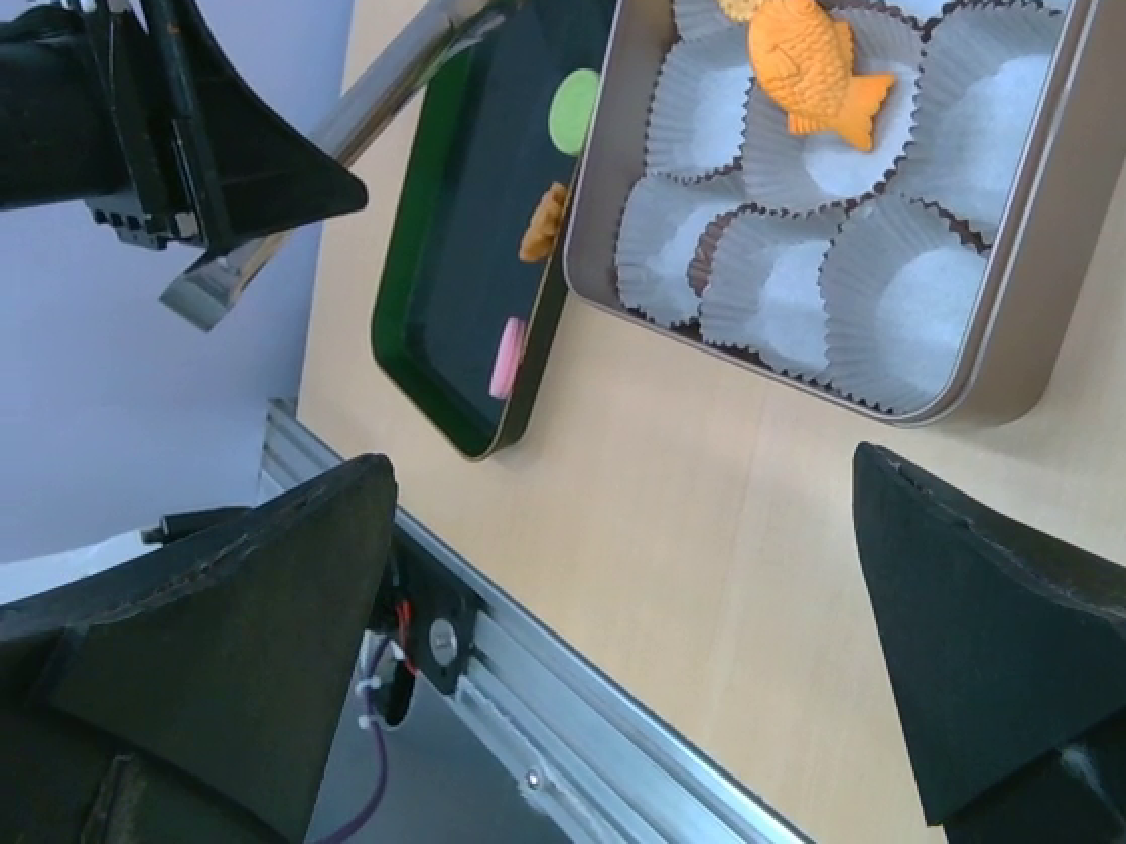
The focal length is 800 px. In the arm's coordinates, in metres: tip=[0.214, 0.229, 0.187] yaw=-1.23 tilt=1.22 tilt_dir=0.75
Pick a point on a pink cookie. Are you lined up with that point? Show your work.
Pink cookie: at (512, 339)
Going straight down, the gripper lands at: (1004, 478)
Offset right in the image ≈ -0.245 m
Offset up in the image ≈ 0.082 m
Image right, in the arm's axes = (cos(yaw), sin(yaw)) = (cos(-1.23), sin(-1.23)) = (0.334, -0.942)
Image up, in the arm's axes = (-sin(yaw), cos(yaw)) = (0.942, 0.334)
Move = offset right · image right + offset up · image up = -0.245 · (0.334, -0.942) + 0.082 · (0.942, 0.334) = (-0.005, 0.258) m
Goal = tip + move = (0.214, 0.229) + (-0.005, 0.258) = (0.209, 0.487) m
Distance to move = √((-0.005)² + 0.258²) = 0.258 m
Lined up (within 0.02 m)? 0.258 ≥ 0.02, so no
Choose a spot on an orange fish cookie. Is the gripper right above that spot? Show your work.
Orange fish cookie: at (798, 49)
Going straight down, the gripper lands at: (1004, 478)
Offset right in the image ≈ -0.037 m
Offset up in the image ≈ 0.149 m
Image right, in the arm's axes = (cos(yaw), sin(yaw)) = (cos(-1.23), sin(-1.23)) = (0.334, -0.942)
Image up, in the arm's axes = (-sin(yaw), cos(yaw)) = (0.942, 0.334)
Move = offset right · image right + offset up · image up = -0.037 · (0.334, -0.942) + 0.149 · (0.942, 0.334) = (0.128, 0.085) m
Goal = tip + move = (0.214, 0.229) + (0.128, 0.085) = (0.342, 0.314) m
Distance to move = √(0.128² + 0.085²) = 0.154 m
Lined up (within 0.02 m)? 0.154 ≥ 0.02, so no
